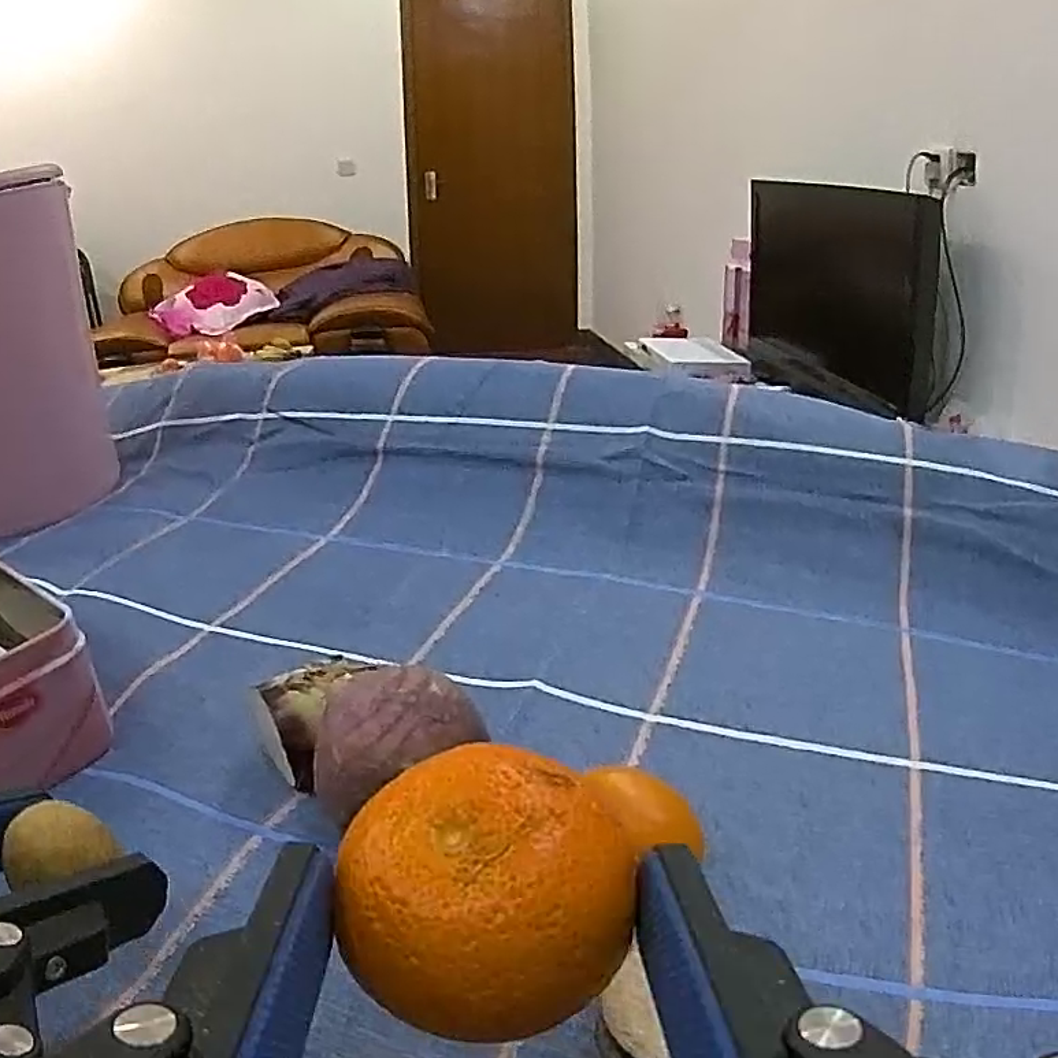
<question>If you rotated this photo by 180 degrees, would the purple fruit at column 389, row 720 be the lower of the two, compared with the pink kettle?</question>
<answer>no</answer>
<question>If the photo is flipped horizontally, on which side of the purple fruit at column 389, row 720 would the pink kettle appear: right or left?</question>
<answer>right</answer>
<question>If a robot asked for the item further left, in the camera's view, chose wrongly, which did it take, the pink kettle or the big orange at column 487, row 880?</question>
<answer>the big orange</answer>
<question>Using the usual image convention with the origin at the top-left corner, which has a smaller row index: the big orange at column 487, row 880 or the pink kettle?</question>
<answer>the pink kettle</answer>
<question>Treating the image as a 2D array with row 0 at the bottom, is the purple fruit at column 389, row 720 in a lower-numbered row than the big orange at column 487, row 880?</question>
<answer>no</answer>
